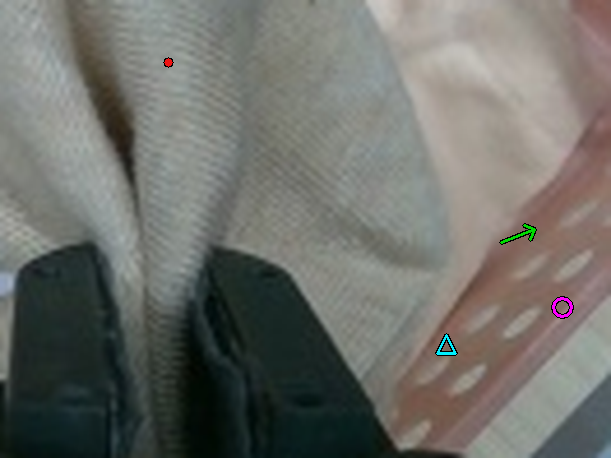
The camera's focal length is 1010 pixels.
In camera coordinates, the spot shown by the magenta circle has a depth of 7.9 inches.
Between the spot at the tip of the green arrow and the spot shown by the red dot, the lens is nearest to the spot shown by the red dot.
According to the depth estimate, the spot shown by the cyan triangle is 8.8 inches from the camera.
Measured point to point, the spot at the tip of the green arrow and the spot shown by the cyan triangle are 1.3 inches apart.
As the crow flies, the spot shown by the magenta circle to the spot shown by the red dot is 4.6 inches.
